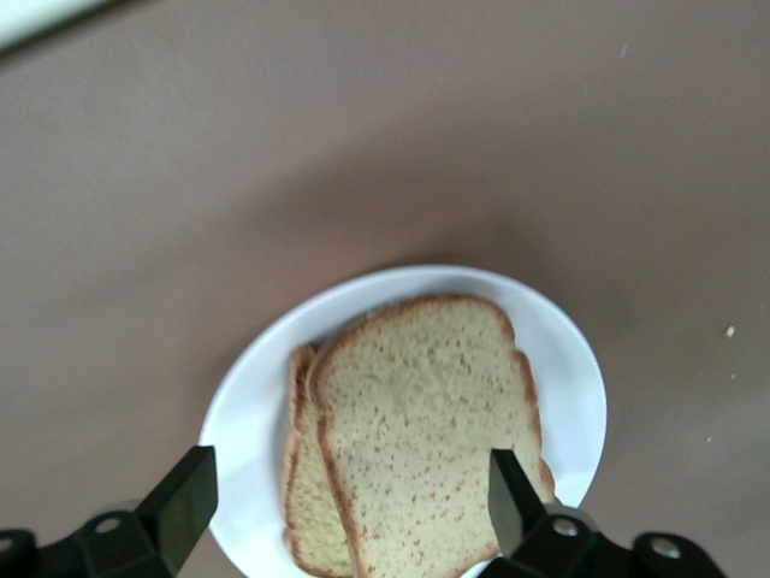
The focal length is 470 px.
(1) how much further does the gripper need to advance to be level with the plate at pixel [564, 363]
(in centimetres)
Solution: 8.8
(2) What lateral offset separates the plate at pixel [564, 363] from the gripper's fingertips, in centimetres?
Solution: right: 10.7
